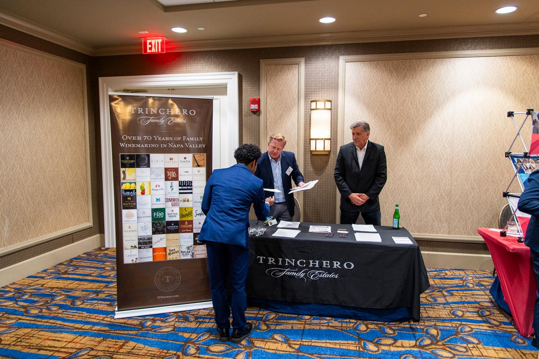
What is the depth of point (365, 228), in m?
3.146
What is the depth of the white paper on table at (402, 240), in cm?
277.3
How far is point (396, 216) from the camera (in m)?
3.068
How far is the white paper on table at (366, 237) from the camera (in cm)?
285.0
